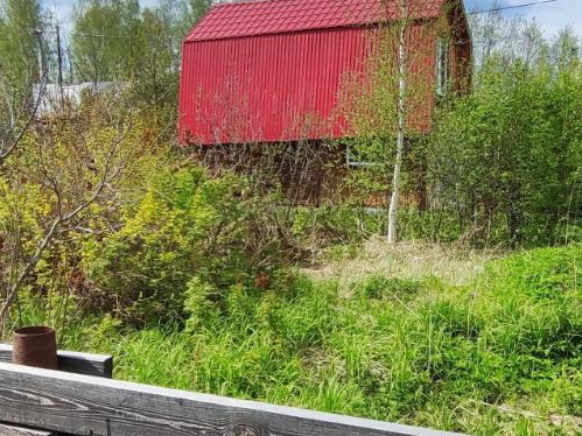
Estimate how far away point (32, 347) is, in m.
1.80
